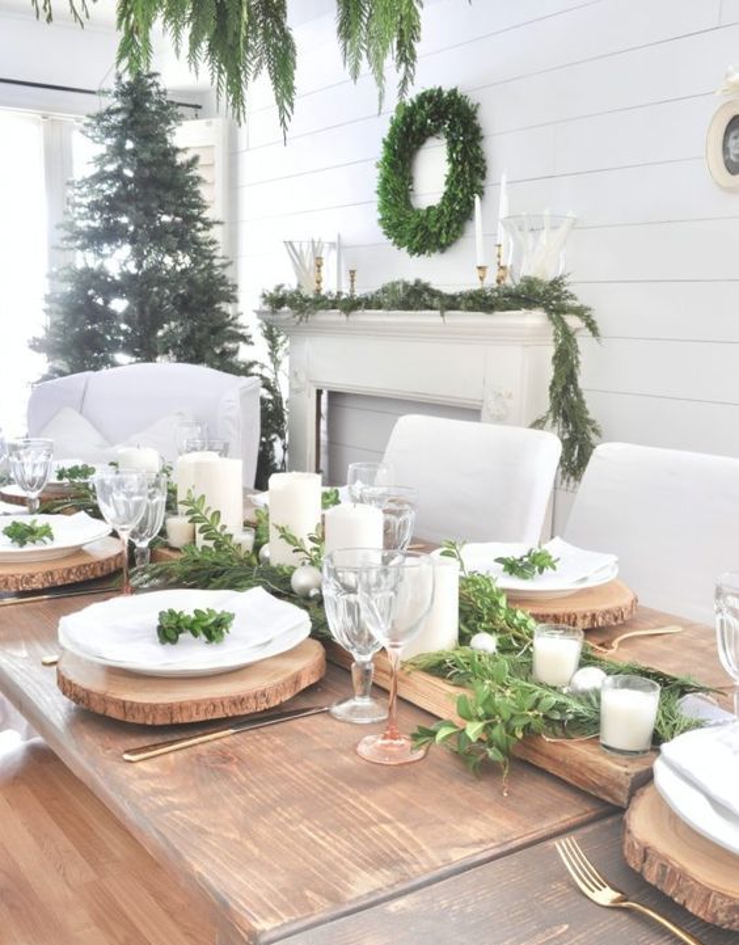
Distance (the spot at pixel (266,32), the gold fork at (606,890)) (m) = 1.0
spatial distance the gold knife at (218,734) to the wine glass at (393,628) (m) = 0.2
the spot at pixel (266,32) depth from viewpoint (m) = 1.6
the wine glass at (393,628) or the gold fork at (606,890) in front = gold fork
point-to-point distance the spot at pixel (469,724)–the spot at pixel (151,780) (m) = 0.3
